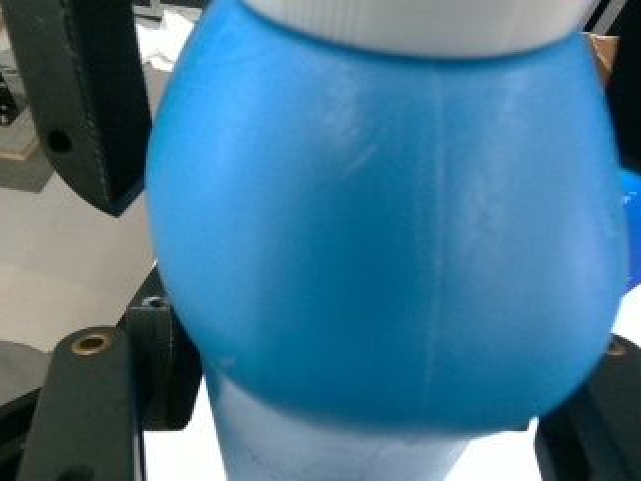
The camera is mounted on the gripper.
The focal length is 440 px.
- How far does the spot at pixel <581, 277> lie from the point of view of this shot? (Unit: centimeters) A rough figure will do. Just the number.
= 6
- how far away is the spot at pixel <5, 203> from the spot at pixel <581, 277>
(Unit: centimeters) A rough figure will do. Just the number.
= 145
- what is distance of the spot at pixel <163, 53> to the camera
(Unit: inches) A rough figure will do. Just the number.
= 65
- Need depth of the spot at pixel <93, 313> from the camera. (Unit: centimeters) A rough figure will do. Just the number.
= 100
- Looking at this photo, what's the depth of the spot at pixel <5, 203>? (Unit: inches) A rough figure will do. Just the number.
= 46
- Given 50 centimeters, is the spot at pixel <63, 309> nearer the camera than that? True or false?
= False
